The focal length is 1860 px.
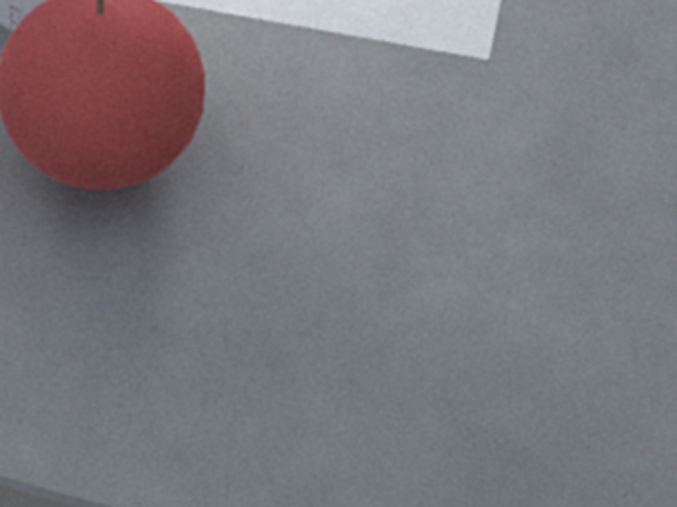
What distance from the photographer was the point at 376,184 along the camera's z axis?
0.68 meters

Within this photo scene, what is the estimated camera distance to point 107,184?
2.102ft

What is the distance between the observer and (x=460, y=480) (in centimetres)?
58.7

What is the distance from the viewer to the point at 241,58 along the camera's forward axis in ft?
2.37

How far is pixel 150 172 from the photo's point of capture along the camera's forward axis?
0.64 m

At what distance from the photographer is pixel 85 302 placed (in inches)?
24.66
